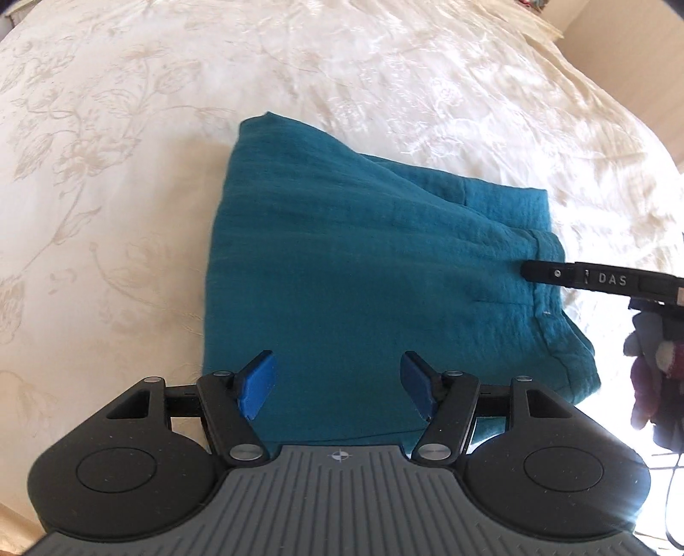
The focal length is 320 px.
Find a cream floral bedspread. Give the pixel, then the depth in meters. Format: JSON Answer: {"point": [128, 128], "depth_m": 0.226}
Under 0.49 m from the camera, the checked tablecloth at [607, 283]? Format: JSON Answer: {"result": null}
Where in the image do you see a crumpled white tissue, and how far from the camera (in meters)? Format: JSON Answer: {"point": null, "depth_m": null}
